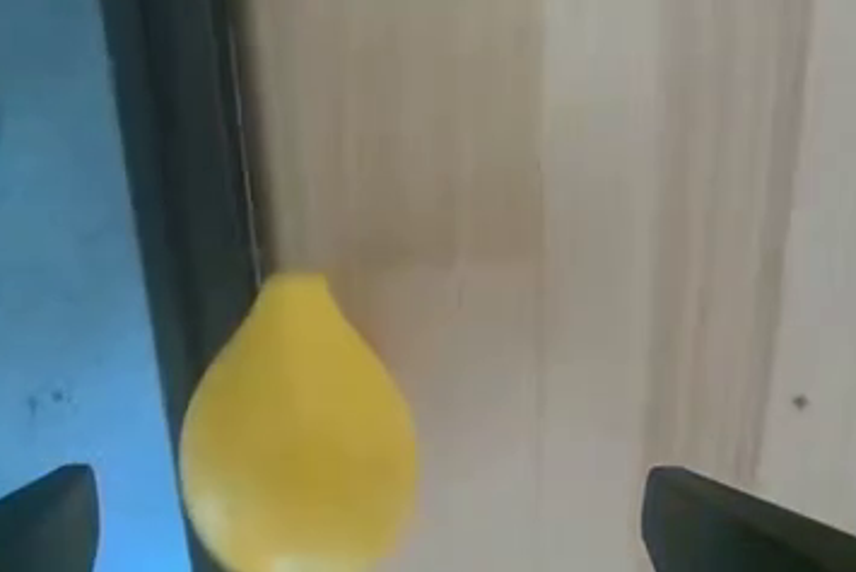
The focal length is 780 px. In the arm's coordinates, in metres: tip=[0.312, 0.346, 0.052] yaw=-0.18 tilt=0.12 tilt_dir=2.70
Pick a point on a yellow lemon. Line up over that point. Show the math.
Yellow lemon: pixel (300, 430)
Spot straight below the gripper: (400, 418)
Error right in the image ~ -0.018 m
Error up in the image ~ -0.001 m
Image right, in the arm's axes = (cos(yaw), sin(yaw)) = (cos(-0.18), sin(-0.18)) = (0.984, -0.179)
Image up, in the arm's axes = (-sin(yaw), cos(yaw)) = (0.179, 0.984)
Move = error right * image right + error up * image up = -0.018 * (0.984, -0.179) + (-0.001) * (0.179, 0.984) = (-0.018, 0.002) m
Target = tip + move = (0.312, 0.346) + (-0.018, 0.002) = (0.294, 0.348) m
Distance to move = sqrt((-0.018)**2 + 0.002**2) = 0.018 m
Lined up already (within 0.02 m)? 0.018 < 0.02, so yes
